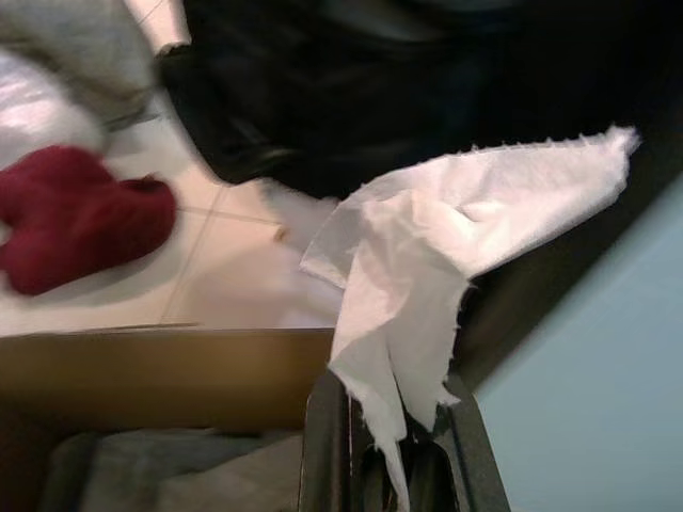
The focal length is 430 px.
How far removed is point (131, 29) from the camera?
40.54 inches

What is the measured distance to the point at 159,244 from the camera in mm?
953

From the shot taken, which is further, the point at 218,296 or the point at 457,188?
the point at 218,296

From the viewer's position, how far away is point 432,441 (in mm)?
70

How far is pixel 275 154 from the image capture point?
48.8 centimetres

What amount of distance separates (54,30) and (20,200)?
37.6 cm

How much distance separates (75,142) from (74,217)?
168mm

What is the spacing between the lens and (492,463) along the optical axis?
0.066m

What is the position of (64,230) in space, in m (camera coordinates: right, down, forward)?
(-0.538, -0.038, 0.838)

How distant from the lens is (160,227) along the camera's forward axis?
0.939 metres

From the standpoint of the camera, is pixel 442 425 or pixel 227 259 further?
pixel 227 259

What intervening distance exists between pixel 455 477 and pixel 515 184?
50 mm

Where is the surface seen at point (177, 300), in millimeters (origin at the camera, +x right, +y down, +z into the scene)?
(-335, 102, 884)

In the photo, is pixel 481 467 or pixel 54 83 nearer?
pixel 481 467

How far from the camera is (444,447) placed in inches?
2.70

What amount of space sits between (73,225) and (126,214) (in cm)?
9.7

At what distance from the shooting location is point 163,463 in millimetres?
572

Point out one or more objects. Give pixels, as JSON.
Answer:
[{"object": "white torn paper tissue", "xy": [448, 244]}]
